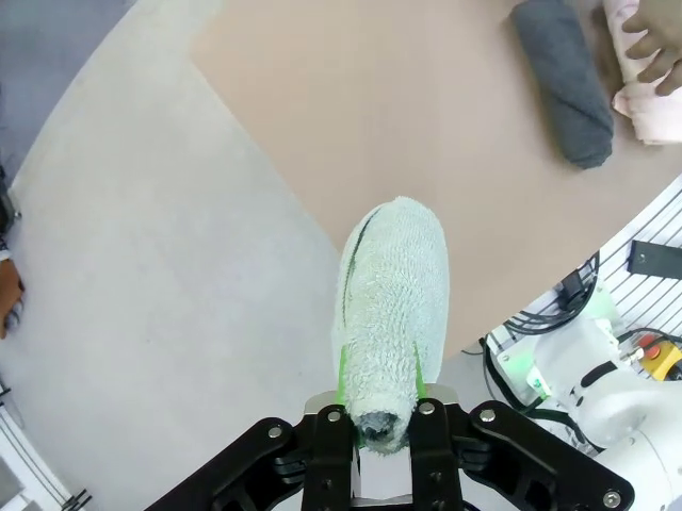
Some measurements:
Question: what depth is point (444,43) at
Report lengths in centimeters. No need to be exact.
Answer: 42 cm

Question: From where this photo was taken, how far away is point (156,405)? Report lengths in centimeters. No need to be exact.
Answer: 174 cm

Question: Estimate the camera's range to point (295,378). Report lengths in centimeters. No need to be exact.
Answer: 155 cm

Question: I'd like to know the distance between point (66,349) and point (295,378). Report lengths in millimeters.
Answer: 1437 mm

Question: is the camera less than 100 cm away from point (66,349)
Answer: Nope

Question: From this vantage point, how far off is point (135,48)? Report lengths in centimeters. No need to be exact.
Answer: 137 cm

